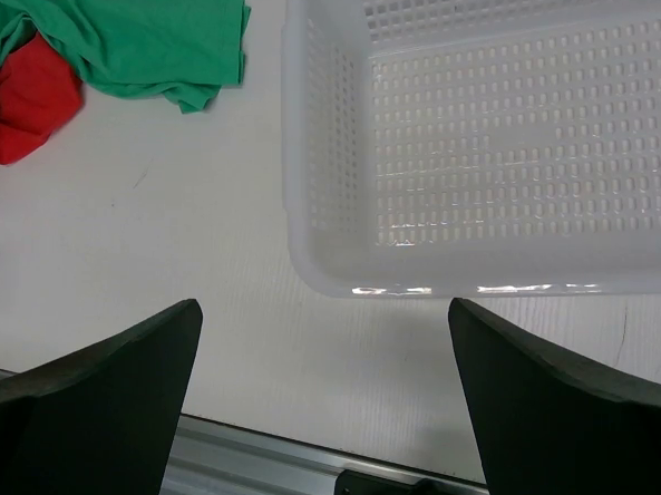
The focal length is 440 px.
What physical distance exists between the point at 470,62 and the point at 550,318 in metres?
0.230

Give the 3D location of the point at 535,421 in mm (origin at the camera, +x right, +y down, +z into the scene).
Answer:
(42, 36, 89)

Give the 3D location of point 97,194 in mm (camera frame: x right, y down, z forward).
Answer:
(-261, -59, 483)

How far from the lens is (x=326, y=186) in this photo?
331mm

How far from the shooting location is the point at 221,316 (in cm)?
42.7

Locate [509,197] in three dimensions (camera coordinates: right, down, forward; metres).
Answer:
(0.151, -0.042, 0.367)

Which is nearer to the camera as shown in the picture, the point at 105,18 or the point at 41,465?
the point at 41,465

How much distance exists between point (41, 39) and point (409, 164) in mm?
427

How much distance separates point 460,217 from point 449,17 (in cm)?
17.3

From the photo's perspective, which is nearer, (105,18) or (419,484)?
(419,484)

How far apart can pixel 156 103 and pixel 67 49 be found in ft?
0.378

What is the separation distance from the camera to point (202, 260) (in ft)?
1.442

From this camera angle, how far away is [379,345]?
385 millimetres

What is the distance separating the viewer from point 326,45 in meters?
0.351

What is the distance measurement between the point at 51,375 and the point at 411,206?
1.097ft

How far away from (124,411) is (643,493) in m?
0.098

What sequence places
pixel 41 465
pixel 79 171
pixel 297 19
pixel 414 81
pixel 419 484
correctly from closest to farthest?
pixel 41 465, pixel 297 19, pixel 419 484, pixel 414 81, pixel 79 171

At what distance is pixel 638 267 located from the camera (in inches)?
10.25

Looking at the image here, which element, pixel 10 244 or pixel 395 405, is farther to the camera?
pixel 10 244

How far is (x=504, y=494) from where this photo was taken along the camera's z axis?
0.342 feet

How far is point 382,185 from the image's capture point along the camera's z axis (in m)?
0.395

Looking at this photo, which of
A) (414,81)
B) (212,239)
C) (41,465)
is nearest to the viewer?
(41,465)

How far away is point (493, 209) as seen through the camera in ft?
1.210
